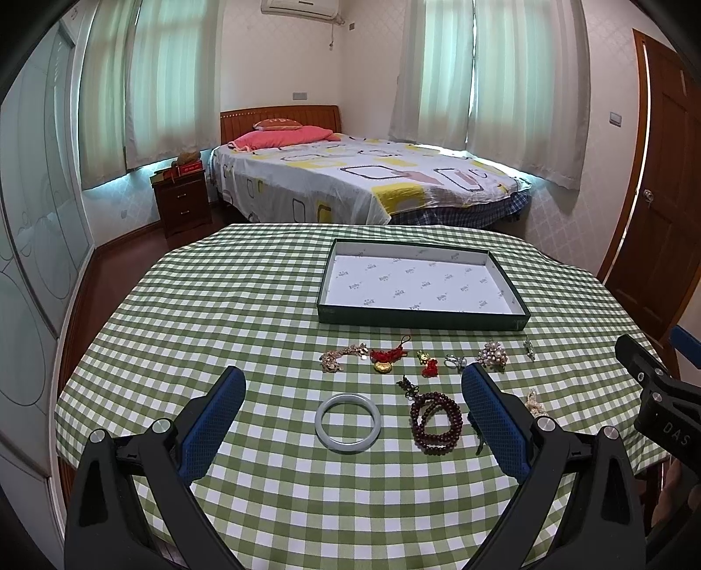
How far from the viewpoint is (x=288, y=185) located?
3.446ft

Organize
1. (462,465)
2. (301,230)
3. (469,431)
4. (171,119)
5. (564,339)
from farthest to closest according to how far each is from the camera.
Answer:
(171,119), (301,230), (564,339), (469,431), (462,465)

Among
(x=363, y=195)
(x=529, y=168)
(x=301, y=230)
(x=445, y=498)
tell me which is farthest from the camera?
(x=529, y=168)

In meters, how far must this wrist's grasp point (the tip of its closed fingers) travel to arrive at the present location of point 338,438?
0.166

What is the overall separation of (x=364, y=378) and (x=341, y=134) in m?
2.817

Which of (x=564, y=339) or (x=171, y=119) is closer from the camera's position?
(x=564, y=339)

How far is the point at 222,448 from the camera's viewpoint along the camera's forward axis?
0.224 meters

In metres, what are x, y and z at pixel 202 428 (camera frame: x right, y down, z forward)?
(-0.051, 0.045, 0.071)

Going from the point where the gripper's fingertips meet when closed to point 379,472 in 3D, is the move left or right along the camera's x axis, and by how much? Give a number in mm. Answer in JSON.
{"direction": "right", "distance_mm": 24}

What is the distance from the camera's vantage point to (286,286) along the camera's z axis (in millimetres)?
461

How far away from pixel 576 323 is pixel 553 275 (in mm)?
185

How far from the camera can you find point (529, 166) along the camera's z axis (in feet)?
4.494

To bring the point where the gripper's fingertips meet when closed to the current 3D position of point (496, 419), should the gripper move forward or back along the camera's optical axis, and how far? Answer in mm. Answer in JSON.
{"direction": "back", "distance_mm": 51}

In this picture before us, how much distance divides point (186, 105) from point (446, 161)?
2.205 metres

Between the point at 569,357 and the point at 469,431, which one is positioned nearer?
the point at 469,431

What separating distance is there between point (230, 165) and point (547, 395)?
2.037 metres

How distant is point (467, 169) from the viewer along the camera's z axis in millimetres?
1346

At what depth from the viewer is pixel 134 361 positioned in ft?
0.969

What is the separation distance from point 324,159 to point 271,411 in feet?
3.938

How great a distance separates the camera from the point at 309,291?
450 mm

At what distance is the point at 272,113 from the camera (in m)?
2.155

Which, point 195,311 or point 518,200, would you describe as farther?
point 518,200

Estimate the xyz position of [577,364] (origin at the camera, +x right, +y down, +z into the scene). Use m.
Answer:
(0.364, 0.115, 0.315)

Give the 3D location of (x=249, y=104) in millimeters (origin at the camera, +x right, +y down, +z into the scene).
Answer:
(-1031, -1852, 2002)

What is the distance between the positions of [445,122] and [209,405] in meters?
2.246

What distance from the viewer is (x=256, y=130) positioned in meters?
2.049

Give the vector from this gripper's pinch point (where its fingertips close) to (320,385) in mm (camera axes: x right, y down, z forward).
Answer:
(-40, 74, 172)
